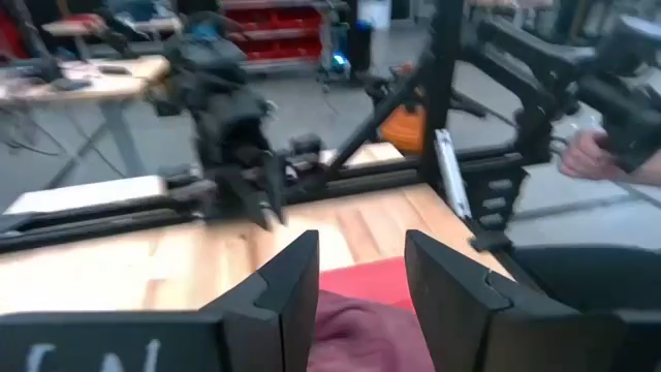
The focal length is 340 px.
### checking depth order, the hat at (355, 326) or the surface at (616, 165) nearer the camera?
hat at (355, 326)

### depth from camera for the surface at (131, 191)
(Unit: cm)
62.0

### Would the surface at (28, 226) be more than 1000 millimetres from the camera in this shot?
No

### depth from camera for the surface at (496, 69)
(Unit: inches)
26.8

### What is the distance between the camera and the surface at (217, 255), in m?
0.493

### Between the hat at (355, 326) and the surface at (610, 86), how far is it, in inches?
21.8

